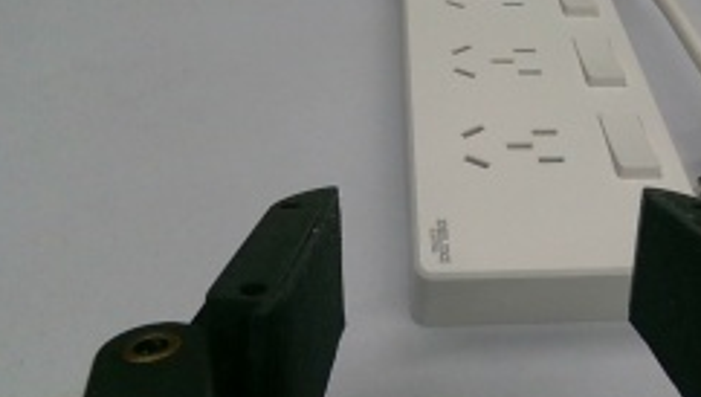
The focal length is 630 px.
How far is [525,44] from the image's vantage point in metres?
0.228

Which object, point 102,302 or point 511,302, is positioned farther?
point 102,302

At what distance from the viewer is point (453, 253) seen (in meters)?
0.169

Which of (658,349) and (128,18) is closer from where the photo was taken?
(658,349)

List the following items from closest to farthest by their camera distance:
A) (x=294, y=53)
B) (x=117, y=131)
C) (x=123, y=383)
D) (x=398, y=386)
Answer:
(x=123, y=383)
(x=398, y=386)
(x=117, y=131)
(x=294, y=53)

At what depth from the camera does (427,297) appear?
0.172m

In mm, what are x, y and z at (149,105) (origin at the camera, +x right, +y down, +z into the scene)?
(-75, -35, 257)

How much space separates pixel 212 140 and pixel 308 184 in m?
0.043

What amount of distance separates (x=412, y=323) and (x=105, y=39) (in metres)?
0.191

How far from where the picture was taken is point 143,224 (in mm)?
217

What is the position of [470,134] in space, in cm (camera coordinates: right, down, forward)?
(3.9, -2.0, 19.9)

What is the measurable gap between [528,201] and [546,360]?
4.6 centimetres

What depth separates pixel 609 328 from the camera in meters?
0.176

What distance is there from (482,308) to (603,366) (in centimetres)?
3.9

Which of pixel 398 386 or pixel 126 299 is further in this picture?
pixel 126 299

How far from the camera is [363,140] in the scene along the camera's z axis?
23.7 centimetres

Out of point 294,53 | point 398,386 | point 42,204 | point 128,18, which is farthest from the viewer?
point 128,18

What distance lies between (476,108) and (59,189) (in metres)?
0.144

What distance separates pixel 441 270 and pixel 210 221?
8.6 cm

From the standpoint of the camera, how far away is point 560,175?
0.184 m

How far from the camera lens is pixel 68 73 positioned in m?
0.274

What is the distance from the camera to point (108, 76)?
272 mm

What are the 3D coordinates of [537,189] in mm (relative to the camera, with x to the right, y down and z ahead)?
(56, -3, 181)
